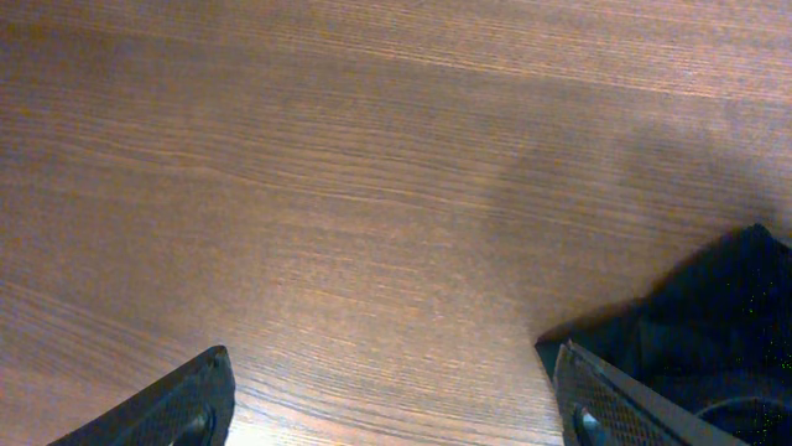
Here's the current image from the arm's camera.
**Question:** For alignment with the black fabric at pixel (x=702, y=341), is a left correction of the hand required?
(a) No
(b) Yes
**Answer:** a

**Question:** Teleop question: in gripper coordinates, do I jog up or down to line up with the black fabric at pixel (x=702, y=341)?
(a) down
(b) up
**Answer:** a

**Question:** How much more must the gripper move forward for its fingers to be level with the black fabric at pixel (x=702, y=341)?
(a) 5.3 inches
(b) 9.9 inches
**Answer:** a

